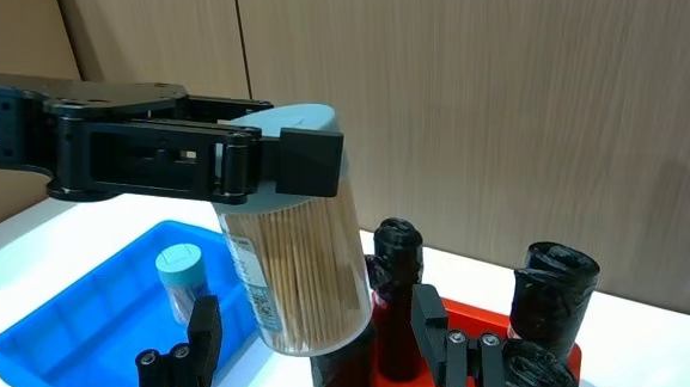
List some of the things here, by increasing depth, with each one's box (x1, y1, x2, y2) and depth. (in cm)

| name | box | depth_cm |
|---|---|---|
| black wrapped bottle | [509, 242, 600, 361] | 32.8 |
| black wrapped bottle | [367, 219, 423, 381] | 38.5 |
| small clear bottle | [155, 244, 210, 326] | 49.4 |

